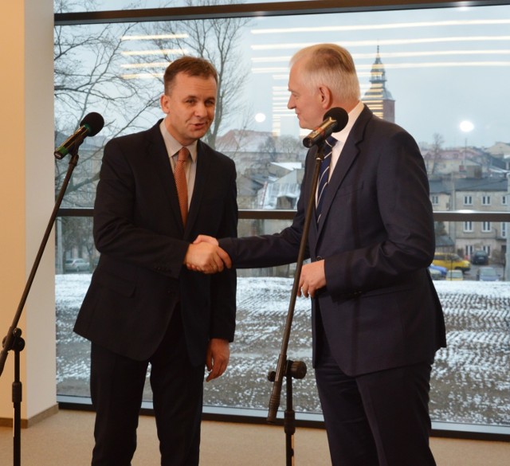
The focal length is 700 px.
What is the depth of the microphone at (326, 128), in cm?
200.8
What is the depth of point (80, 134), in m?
2.51
